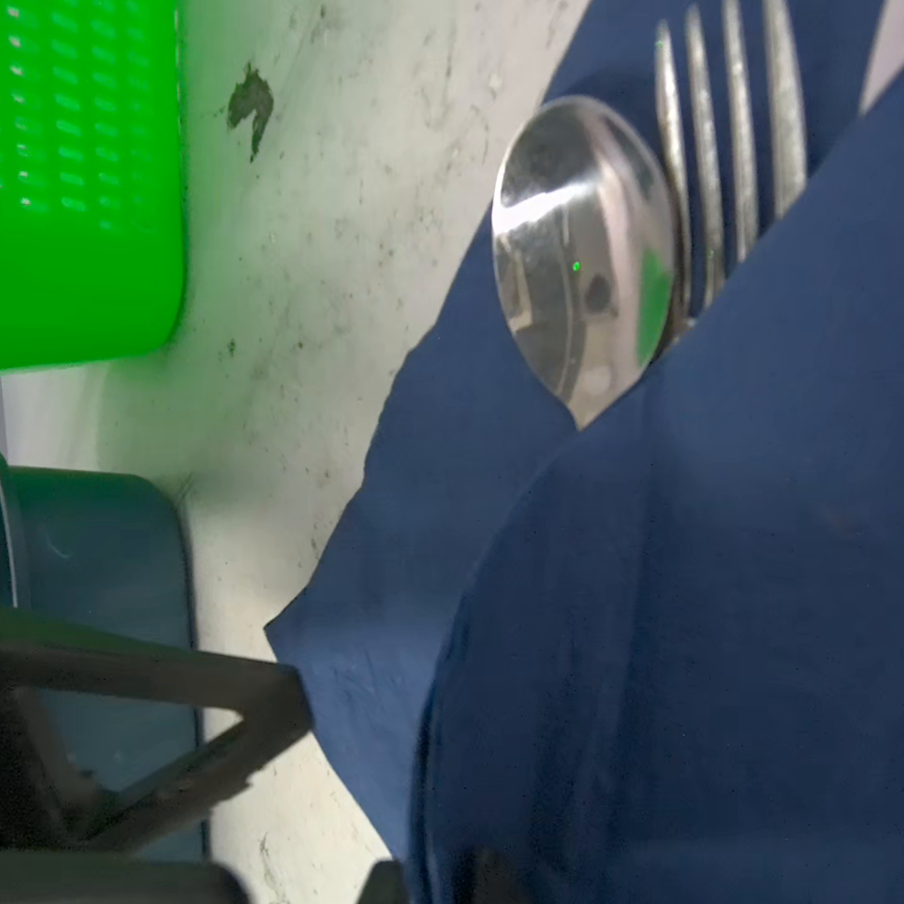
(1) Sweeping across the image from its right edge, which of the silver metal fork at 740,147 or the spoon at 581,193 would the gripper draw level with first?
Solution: the silver metal fork
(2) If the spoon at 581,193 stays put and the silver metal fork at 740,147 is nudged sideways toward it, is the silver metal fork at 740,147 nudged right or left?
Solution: left
